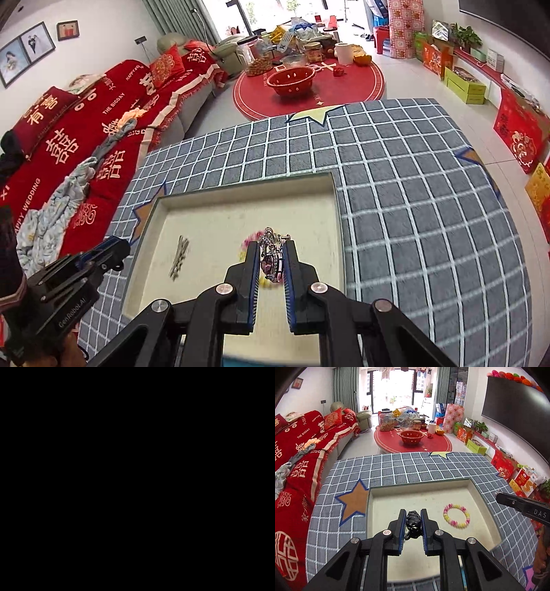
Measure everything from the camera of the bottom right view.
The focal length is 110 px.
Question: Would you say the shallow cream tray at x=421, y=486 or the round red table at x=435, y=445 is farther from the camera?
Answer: round red table

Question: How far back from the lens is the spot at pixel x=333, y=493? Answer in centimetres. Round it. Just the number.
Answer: 26

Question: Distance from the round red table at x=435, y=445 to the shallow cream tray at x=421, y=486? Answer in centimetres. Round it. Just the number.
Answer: 60

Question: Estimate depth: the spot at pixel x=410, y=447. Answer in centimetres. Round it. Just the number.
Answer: 71

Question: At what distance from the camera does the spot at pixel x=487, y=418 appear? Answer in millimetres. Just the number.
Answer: 1448

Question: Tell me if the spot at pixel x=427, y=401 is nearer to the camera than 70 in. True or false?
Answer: false

